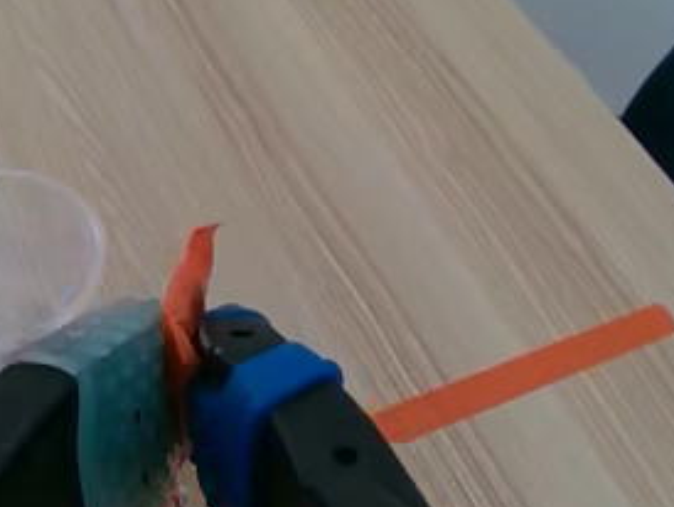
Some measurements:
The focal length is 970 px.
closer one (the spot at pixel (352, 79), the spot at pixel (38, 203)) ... The spot at pixel (38, 203).
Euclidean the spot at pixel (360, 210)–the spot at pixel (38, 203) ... 18.7 centimetres.
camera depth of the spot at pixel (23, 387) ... 9.6 centimetres.
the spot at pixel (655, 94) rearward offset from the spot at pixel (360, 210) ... 14.1 centimetres.
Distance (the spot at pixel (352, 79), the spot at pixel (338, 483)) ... 55.0 centimetres.
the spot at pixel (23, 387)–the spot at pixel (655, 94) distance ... 66.5 centimetres.
